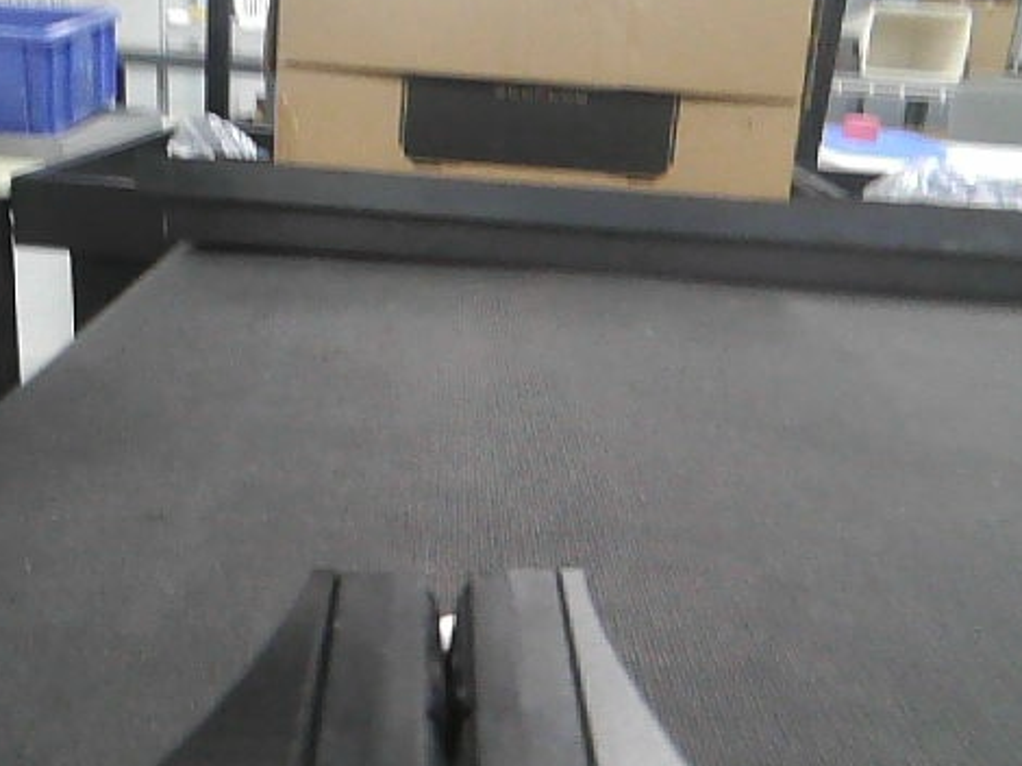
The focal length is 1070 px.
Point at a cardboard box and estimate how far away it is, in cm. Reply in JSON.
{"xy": [499, 55], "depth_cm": 91.1}
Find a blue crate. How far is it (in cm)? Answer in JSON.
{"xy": [29, 66], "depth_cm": 142.4}
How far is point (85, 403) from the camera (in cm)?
61.2
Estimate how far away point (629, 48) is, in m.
0.914
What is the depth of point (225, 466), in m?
0.538
